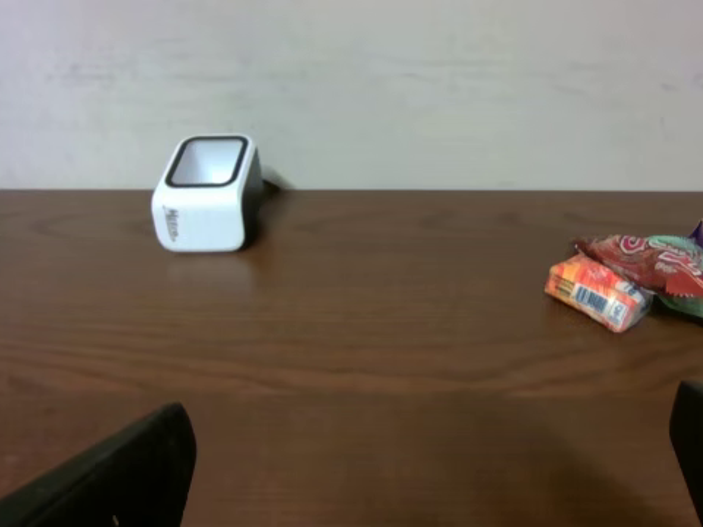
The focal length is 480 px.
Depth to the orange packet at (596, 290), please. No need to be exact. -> 38 centimeters or so.
